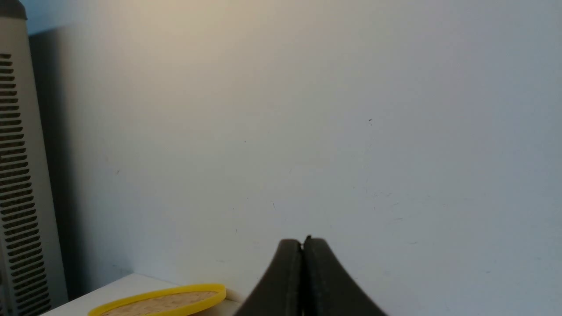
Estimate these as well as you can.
(1) Estimate how far from the lens point 478,228 is. (Unit: m)
Solution: 0.579
(2) Given point 512,124 and point 23,131, return the one farther from the camera.
Solution: point 23,131
(3) Which is the more faraway one, point 92,262 or point 542,119?
Solution: point 92,262
(4) Using depth, how far is point 542,119 from point 222,276, in m?
Solution: 0.681
(5) What's the distance from my viewpoint to point 222,276, in m?
Solution: 0.892
(6) What's the z-distance of point 52,259 from the camera, in m?
Solution: 1.069
(7) Based on this photo, what's the distance between point 478,228 and point 92,262, in m?
Solution: 1.070
